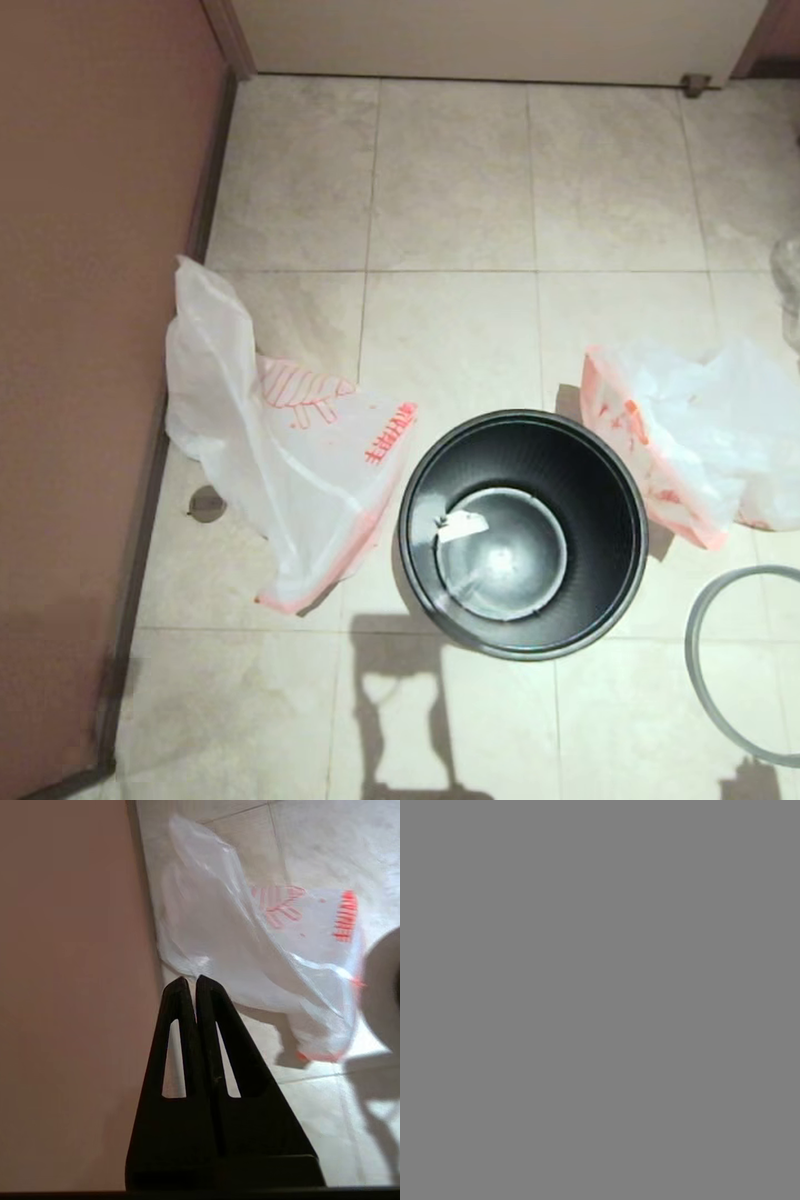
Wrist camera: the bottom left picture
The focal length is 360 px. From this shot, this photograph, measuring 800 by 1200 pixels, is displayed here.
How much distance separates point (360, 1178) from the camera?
658 mm

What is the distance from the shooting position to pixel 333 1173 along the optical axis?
26.13 inches

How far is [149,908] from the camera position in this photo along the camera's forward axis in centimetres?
83.1

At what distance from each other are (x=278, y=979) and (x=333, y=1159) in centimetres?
34.8

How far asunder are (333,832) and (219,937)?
39.0 cm

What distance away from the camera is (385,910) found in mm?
766

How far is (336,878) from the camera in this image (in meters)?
0.800

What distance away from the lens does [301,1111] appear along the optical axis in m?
0.690

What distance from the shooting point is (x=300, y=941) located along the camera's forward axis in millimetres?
673

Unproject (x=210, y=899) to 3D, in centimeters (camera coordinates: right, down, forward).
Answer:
(1.3, -16.8, 61.2)

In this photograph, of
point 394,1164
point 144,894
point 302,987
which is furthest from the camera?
point 144,894

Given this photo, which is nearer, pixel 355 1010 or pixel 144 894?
pixel 355 1010

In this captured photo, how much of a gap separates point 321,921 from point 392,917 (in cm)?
17.3

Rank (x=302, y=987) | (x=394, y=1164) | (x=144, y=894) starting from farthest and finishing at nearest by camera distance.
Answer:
(x=144, y=894) > (x=394, y=1164) > (x=302, y=987)

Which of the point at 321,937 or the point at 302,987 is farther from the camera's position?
the point at 321,937

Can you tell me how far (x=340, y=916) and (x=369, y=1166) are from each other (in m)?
0.448

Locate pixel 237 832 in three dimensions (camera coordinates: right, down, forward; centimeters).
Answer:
(8.4, -39.3, 86.4)

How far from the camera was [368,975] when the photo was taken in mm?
734

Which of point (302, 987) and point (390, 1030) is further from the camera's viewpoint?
point (390, 1030)

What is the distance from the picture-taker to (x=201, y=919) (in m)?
0.661

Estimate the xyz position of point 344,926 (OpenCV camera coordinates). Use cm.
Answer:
(25.6, -13.2, 68.2)

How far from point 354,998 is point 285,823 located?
477mm

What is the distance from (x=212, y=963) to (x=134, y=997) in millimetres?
232
